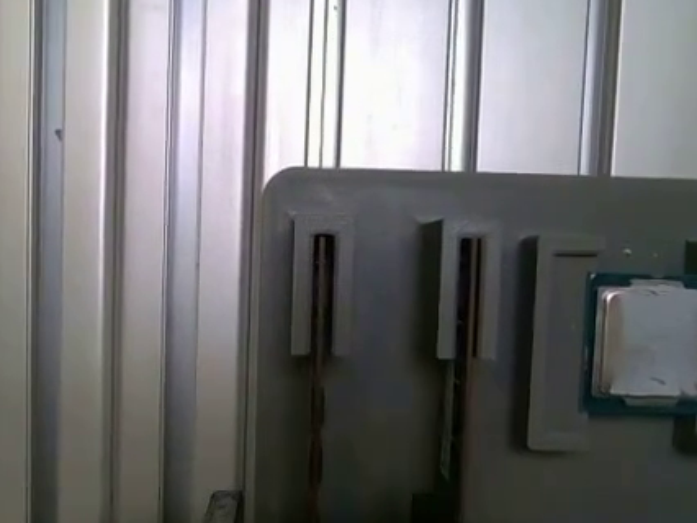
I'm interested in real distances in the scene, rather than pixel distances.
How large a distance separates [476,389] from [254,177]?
0.086 meters

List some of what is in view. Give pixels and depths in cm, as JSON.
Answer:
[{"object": "processor chip", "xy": [653, 340], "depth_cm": 17.6}, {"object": "grey holder", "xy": [413, 223], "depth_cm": 18.1}]

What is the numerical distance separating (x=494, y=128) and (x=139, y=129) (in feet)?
0.331

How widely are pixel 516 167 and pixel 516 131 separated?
0.034ft

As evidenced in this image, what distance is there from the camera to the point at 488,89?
0.629 feet

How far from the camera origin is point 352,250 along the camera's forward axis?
0.178m

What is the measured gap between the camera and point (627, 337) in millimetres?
176

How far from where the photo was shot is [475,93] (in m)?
0.191

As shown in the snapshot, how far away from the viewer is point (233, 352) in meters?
0.183

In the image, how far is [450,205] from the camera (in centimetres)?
18.2

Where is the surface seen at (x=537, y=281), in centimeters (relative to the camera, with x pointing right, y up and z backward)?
(4.9, -0.6, -17.7)

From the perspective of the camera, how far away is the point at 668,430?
188 mm

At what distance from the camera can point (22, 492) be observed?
6.94 inches

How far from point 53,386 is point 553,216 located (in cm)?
15.0

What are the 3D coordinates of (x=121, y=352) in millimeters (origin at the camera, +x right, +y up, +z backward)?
(-66, -26, -180)
